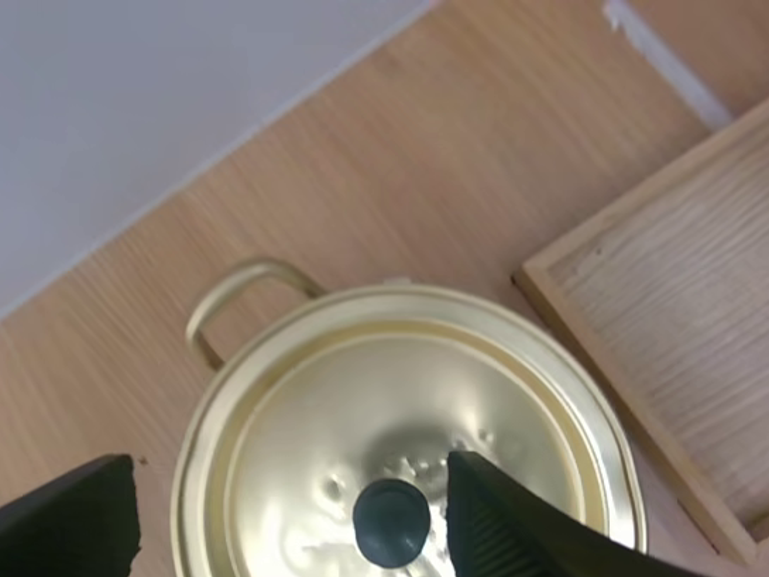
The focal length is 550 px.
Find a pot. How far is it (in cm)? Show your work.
Position in the image: (315, 570)
Opposite edges: (177, 468), (634, 468)
Size in the image = 634 - 177 = 457 px
Actual size: about 16.7 cm
Depth = focal length * actual size / size in the image = 550 * 16.7 / 457 = 20.1 cm
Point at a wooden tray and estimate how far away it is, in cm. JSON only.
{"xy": [666, 289], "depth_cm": 26.0}
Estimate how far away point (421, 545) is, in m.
0.174
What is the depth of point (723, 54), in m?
0.278
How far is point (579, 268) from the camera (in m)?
0.266
